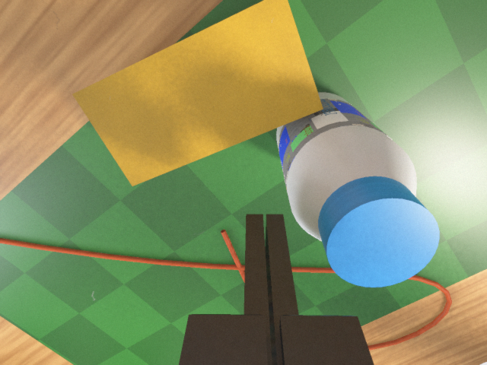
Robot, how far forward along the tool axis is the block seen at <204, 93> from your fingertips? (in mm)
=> Approx. 41mm.
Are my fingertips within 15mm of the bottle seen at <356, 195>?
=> Nope.
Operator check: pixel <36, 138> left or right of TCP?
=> Left.
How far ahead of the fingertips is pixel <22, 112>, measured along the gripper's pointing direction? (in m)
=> Approx. 0.082m.
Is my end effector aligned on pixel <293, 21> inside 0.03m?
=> Nope.
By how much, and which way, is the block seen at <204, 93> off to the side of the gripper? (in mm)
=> 23mm left.
